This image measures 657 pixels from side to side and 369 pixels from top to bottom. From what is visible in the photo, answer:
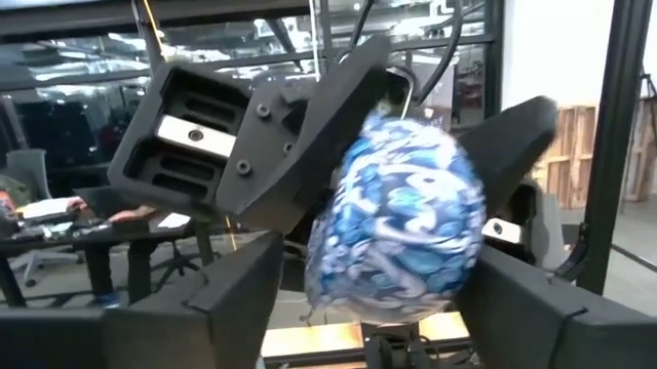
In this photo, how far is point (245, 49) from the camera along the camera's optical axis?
3.46 m

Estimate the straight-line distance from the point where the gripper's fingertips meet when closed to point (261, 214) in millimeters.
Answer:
42

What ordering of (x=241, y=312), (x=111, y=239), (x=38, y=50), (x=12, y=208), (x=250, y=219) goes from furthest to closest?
(x=38, y=50), (x=12, y=208), (x=111, y=239), (x=250, y=219), (x=241, y=312)

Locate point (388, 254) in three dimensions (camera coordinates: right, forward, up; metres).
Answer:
(0.014, 0.080, -0.016)

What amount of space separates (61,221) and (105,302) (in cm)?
72.9

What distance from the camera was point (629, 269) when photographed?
248.5 cm

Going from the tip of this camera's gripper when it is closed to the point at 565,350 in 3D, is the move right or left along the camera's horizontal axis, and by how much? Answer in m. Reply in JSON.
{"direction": "right", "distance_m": 0.031}

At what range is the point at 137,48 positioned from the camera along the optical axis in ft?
10.55

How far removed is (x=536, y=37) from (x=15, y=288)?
4.91 meters

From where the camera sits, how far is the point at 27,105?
303.0 cm

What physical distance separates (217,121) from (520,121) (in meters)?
0.12

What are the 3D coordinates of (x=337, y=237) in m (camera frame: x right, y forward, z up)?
(0.001, 0.084, -0.013)

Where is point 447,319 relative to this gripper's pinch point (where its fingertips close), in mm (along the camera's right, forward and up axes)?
(274, 705, -305)

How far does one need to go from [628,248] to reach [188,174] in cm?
367.7

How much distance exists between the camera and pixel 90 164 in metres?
3.19

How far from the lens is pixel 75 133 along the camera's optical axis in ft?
10.31

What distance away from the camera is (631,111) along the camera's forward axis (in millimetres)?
511

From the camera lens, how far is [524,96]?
3490 mm

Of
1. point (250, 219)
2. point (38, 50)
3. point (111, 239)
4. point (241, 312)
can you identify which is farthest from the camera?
point (38, 50)

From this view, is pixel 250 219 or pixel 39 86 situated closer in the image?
pixel 250 219

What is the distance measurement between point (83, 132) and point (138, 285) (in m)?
1.88

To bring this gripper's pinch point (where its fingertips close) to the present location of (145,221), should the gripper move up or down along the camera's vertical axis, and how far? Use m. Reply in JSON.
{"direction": "down", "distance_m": 0.178}

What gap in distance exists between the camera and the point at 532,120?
0.11 m

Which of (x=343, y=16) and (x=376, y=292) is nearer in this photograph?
(x=376, y=292)

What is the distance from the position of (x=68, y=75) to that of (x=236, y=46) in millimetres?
1603

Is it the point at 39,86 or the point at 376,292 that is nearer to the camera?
the point at 376,292

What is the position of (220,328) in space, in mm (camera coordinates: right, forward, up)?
(-22, 64, -27)
